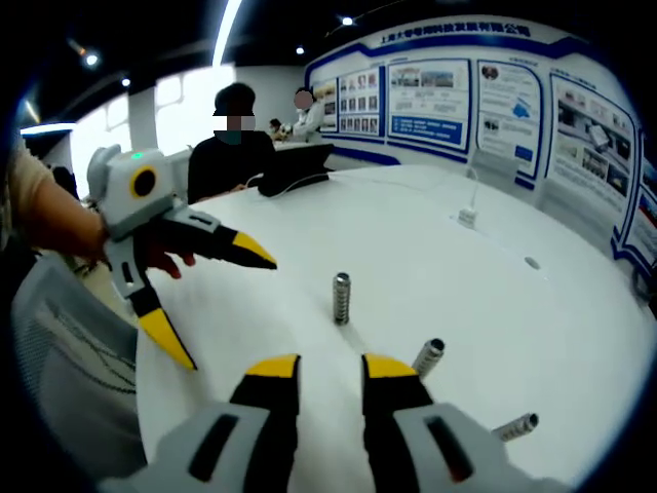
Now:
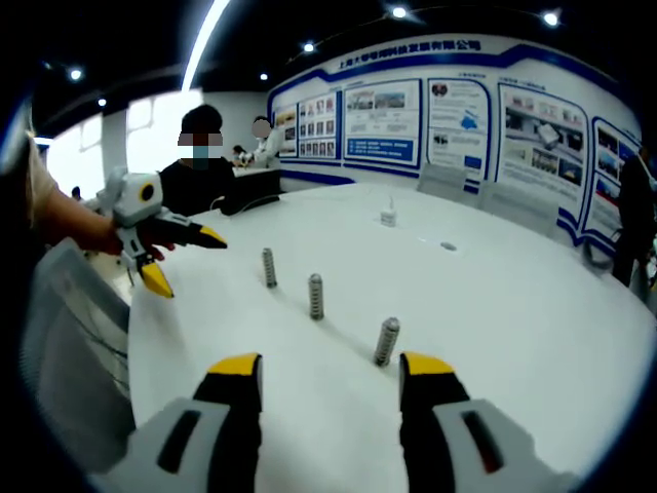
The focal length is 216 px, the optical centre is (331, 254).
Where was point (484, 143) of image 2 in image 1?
[535, 134]
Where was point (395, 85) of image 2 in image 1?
[443, 64]
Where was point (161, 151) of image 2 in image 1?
[195, 126]
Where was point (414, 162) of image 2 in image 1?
[462, 146]
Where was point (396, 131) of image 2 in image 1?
[444, 112]
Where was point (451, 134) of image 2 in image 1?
[502, 120]
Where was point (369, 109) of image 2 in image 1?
[415, 86]
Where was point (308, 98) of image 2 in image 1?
[349, 72]
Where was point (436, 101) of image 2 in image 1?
[487, 84]
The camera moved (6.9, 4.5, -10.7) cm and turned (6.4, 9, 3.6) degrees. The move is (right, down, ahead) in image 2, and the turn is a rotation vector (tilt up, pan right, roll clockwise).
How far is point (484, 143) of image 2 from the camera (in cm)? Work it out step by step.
In image 1: (535, 134)
Lens distortion: too large to triangulate
Estimated depth ≈ 143.2 cm
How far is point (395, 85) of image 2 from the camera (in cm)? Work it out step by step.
In image 1: (443, 64)
Lens distortion: too large to triangulate
Estimated depth ≈ 185.0 cm
